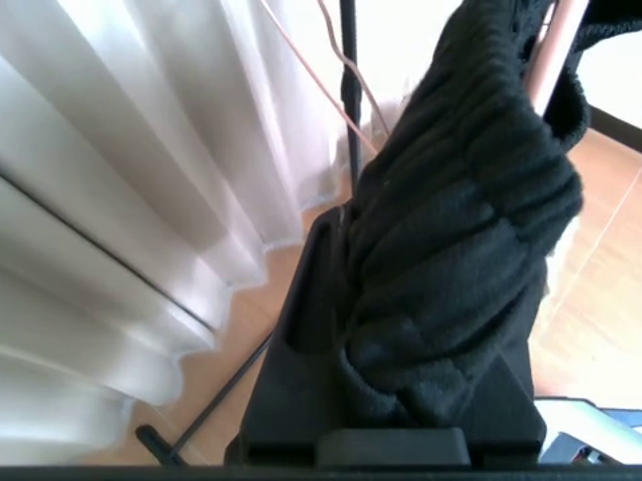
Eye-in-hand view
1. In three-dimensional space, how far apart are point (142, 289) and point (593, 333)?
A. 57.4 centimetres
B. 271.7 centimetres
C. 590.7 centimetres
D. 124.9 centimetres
D
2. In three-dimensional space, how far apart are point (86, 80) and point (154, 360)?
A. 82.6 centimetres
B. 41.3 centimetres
A
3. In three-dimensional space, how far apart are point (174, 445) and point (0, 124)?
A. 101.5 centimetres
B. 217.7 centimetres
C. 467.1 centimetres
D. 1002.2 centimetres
A
